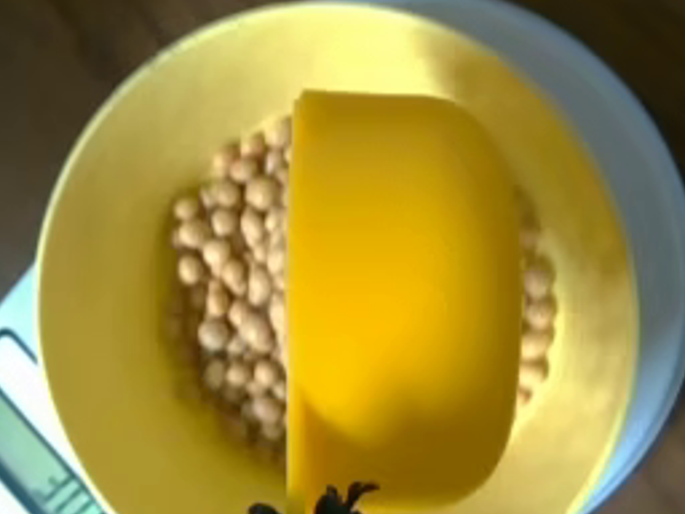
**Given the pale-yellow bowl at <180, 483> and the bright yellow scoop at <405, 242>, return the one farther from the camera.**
pale-yellow bowl

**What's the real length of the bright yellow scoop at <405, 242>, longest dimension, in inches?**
2.2

